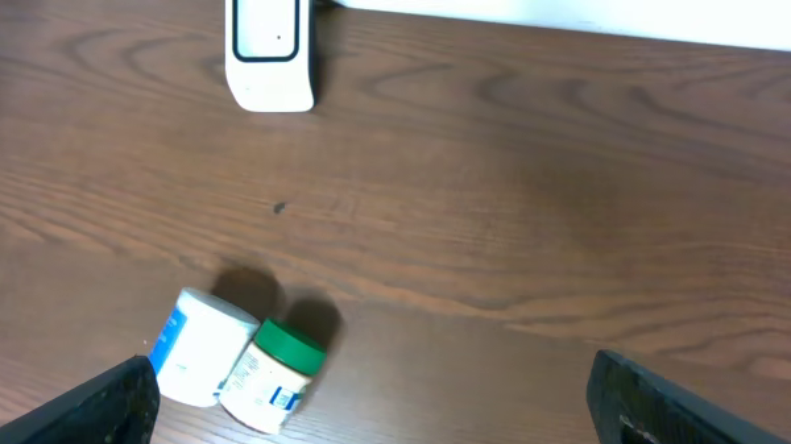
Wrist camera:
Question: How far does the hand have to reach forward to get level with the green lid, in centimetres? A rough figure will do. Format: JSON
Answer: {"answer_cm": 23}

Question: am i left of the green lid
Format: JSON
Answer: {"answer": false}

